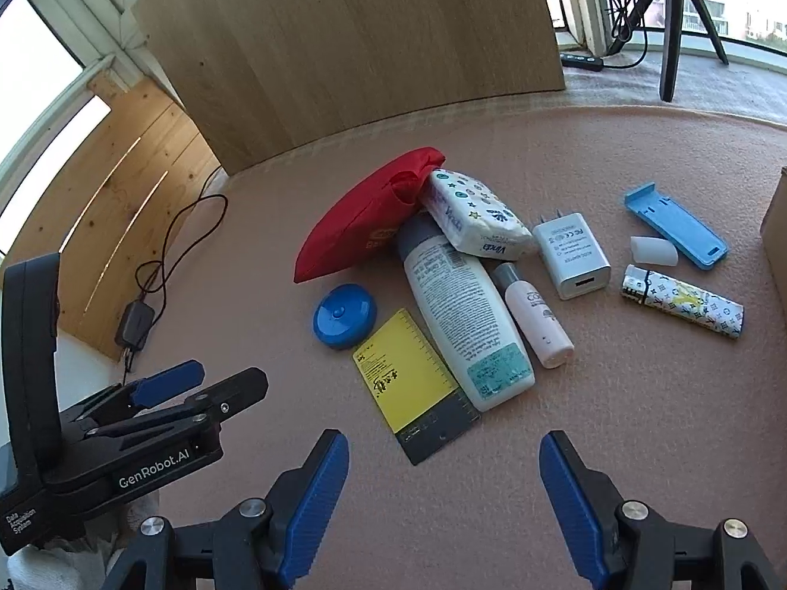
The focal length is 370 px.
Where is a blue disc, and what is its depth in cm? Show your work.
Location: (346, 313)
Endpoints: (321, 341), (368, 293)
Size in pixels = sqrt((368 - 321)^2 + (341 - 293)^2) = 67 px
Actual size ≈ 4.8 cm
Distance from the camera = focal length * actual size / size in pixels = 370 * 4.8 / 67 = 26.5 cm
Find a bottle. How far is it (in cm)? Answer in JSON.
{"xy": [531, 313], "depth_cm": 20.1}
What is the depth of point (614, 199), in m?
0.236
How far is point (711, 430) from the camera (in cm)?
15.5
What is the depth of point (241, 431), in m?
0.263
